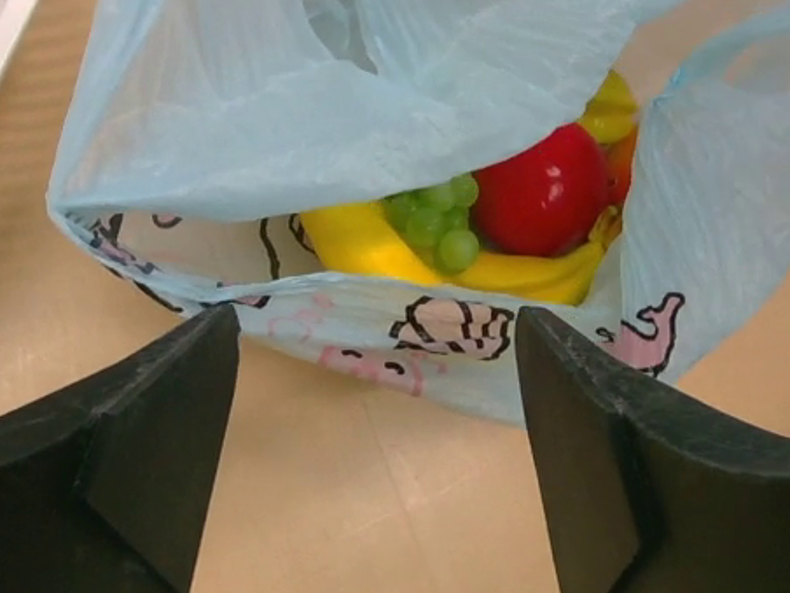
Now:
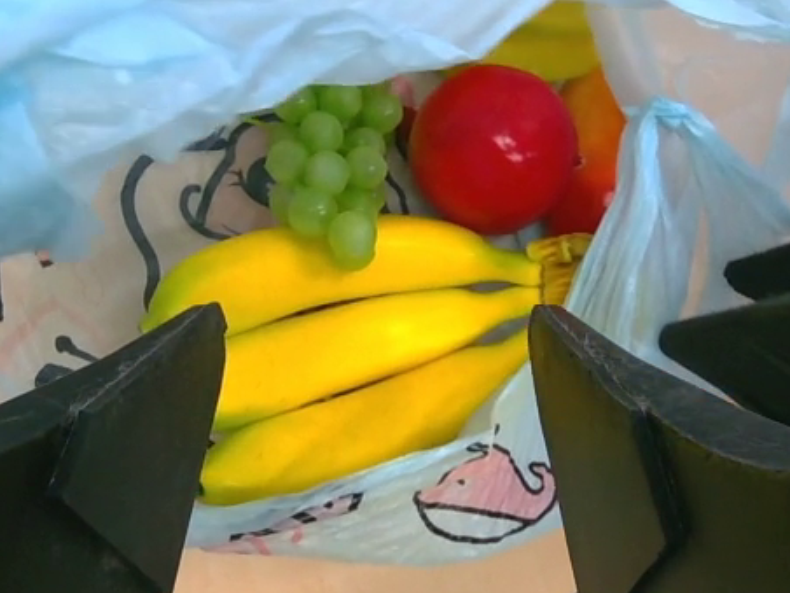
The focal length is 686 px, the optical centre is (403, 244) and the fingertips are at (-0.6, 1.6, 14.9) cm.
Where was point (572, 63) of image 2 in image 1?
[620, 128]
